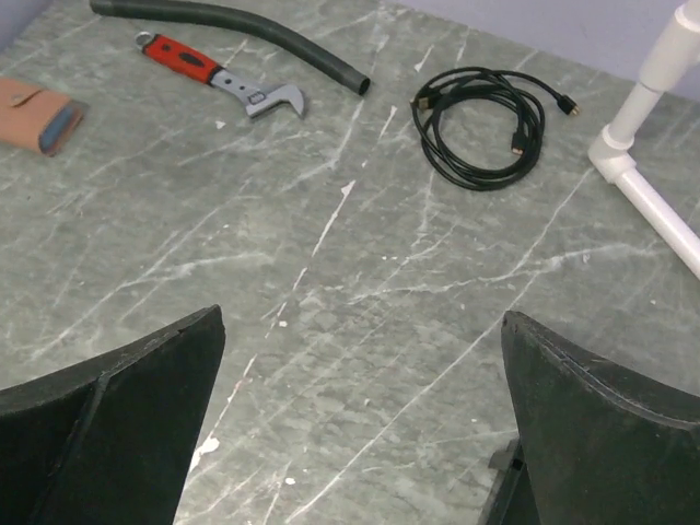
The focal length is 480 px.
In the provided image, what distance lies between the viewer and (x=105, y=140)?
1.873ft

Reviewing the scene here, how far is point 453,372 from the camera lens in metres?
0.443

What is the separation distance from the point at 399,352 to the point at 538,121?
306 millimetres

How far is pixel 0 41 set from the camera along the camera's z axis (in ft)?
2.118

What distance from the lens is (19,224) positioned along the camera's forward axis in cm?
53.6

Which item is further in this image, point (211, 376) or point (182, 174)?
point (182, 174)

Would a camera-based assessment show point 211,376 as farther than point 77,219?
No

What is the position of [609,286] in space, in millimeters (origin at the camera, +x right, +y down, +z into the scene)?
(263, 24, 462)

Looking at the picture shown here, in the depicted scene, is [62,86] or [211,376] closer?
[211,376]

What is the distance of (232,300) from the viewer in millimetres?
486

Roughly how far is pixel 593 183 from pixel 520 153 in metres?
0.086

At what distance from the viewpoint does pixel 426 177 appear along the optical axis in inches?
20.61

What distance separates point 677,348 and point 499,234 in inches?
7.92

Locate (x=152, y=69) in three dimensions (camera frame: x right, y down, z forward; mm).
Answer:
(-247, -243, 608)

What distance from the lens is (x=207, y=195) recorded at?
53.4cm

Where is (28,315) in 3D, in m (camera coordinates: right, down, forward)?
(-0.323, 0.053, 0.495)

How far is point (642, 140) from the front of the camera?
0.523 metres

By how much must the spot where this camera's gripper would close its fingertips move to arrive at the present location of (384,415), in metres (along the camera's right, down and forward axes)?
(0.029, 0.122, 0.284)

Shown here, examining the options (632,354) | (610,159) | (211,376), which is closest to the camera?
(211,376)

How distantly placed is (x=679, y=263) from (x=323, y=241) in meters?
0.370

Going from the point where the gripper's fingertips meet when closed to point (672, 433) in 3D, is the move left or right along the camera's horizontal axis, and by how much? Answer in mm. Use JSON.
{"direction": "right", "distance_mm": 39}

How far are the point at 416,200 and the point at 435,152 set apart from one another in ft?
0.205

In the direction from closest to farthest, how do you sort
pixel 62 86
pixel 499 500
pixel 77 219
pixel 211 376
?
pixel 211 376 < pixel 499 500 < pixel 77 219 < pixel 62 86

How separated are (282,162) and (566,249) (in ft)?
1.060

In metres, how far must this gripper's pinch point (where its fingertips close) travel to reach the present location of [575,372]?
0.072

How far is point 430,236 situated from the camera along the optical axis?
1.629ft

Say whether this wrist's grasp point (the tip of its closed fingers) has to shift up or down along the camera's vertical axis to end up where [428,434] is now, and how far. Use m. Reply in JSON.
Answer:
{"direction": "down", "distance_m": 0.137}
